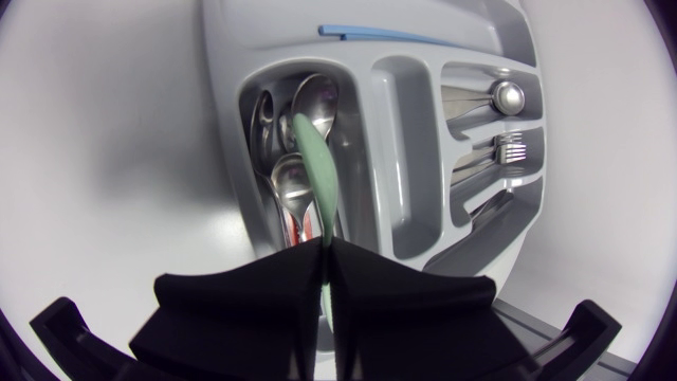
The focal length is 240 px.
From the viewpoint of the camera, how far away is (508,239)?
213mm

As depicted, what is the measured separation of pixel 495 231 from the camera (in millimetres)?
232

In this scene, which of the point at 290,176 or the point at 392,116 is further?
the point at 392,116

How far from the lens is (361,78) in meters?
0.111

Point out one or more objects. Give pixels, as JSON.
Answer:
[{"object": "green spoon", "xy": [316, 168]}]

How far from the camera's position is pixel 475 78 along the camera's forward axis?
0.203 meters

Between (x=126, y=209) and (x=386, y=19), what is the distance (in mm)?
225

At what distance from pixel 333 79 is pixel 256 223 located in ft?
0.266

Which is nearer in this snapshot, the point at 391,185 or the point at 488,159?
the point at 391,185

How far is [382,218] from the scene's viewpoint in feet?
0.436

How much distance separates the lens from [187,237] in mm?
125

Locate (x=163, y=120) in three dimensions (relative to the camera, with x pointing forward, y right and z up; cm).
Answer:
(10.9, -9.3, 3.3)

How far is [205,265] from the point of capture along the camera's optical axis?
132 millimetres

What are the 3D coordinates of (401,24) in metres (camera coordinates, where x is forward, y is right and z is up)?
(0.162, 0.060, 0.126)

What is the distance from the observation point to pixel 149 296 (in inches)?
4.54

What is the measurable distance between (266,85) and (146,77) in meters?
0.074

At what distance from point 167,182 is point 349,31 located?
0.148m

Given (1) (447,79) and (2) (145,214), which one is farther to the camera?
(1) (447,79)
